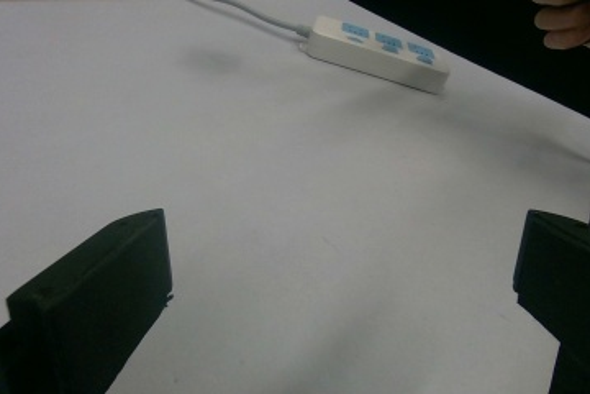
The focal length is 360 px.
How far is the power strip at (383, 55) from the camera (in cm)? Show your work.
True size ≈ 16.4 cm
Edge pixels: (310, 34), (448, 75)
Apparent size = √((448 − 310)² + (75 − 34)²) = 144 px
Depth = focal length × true size ÷ apparent size = 360 × 16.4 ÷ 144 = 41.0 cm
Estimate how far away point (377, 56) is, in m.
0.398
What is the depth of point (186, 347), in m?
0.151
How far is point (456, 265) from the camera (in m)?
0.228
